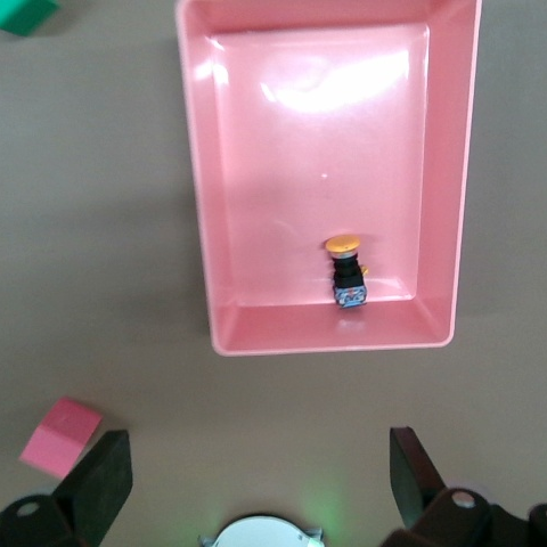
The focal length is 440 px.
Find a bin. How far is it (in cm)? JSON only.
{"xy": [316, 339], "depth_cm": 46.4}
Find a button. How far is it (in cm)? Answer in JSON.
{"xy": [347, 271], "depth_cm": 49.6}
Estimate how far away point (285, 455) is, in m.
0.613
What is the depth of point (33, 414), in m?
0.589
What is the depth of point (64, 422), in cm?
55.4
